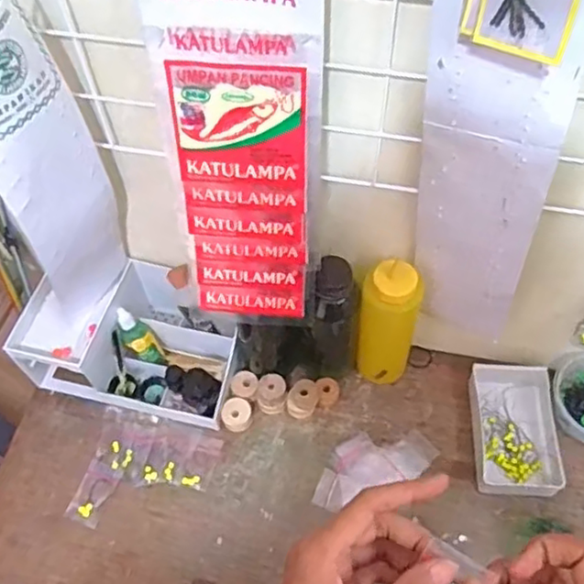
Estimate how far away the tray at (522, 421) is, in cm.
71.9
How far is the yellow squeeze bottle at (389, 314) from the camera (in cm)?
69.3
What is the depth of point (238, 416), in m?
0.719
